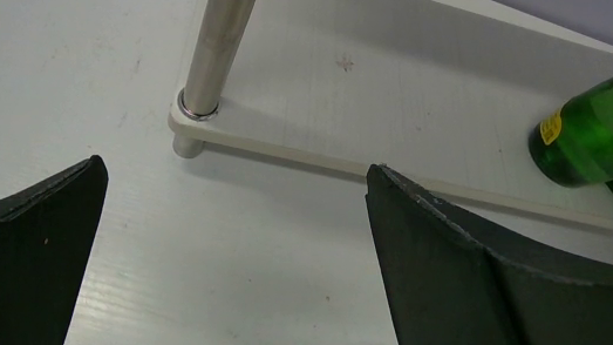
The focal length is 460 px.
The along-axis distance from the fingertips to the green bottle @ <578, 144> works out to 12.4 cm.
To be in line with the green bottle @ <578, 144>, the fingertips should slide 25.0 cm right.
